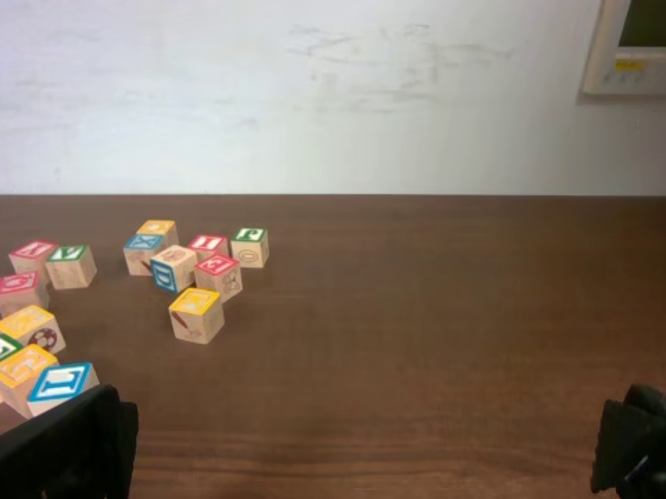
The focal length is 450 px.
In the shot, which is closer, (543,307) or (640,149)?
(543,307)

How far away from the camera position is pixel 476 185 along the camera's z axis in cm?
62.8

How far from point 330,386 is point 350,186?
355mm

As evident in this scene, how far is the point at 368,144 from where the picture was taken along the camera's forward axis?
1.960 feet

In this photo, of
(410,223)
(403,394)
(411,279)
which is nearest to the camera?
(403,394)

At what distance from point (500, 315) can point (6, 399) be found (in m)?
0.384

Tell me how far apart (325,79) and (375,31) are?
8.1 cm

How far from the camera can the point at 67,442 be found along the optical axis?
78 mm

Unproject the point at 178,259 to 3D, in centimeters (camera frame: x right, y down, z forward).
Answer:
(-14.2, 1.0, 41.7)

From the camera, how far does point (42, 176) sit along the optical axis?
0.613 m

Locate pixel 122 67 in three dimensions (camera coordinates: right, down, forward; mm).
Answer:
(-253, -220, 546)

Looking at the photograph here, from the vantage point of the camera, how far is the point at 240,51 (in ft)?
1.771

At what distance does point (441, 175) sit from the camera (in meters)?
0.620

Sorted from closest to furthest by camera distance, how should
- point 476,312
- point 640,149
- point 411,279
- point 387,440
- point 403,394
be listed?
point 387,440, point 403,394, point 476,312, point 411,279, point 640,149

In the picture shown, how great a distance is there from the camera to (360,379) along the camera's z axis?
33.2 cm

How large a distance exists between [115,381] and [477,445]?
25.5 centimetres

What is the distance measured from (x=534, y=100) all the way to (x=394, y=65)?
0.188 metres

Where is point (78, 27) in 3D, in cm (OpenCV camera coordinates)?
(-29.4, -25.8, 52.3)

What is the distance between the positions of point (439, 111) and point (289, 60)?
0.199m

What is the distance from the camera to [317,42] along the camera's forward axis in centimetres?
53.5

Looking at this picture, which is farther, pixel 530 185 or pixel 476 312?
pixel 530 185

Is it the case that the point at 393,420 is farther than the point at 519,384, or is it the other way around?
the point at 519,384

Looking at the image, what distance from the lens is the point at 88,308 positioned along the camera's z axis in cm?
40.5
